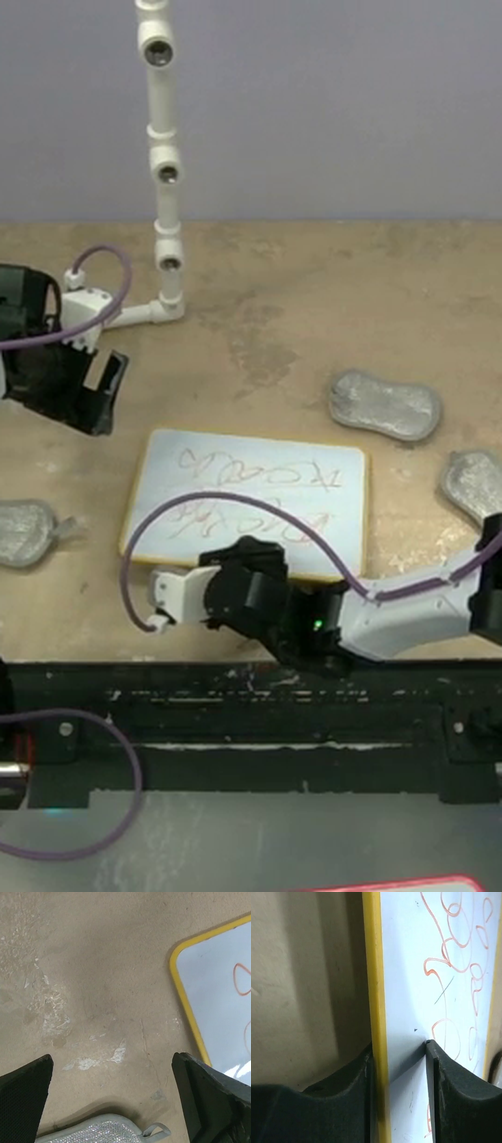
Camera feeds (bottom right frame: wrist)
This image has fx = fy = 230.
<question>Suppose you drive the end effector forward by 7 centimeters. Would you still come up short of the whiteboard located at (x=414, y=970)? (yes/no)</question>
<answer>no</answer>
<question>What is the lateral distance, with direction, from the gripper tips to the whiteboard located at (x=414, y=970) in cm?</question>
<answer>right by 0.8</answer>
